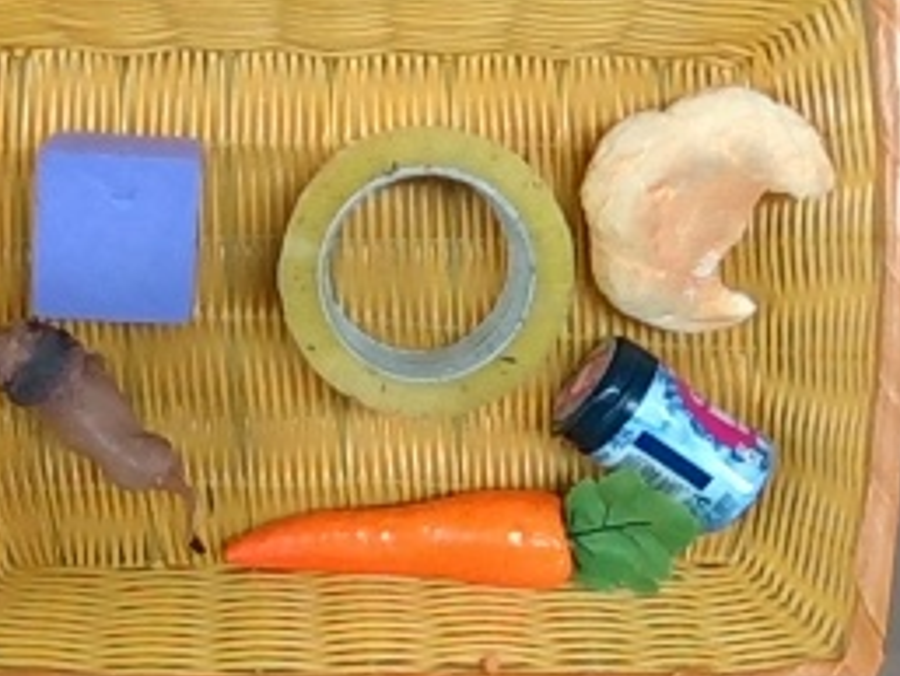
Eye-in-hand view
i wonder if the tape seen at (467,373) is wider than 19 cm No
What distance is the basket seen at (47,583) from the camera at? 56.8 cm
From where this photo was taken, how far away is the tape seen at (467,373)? 52.1 cm
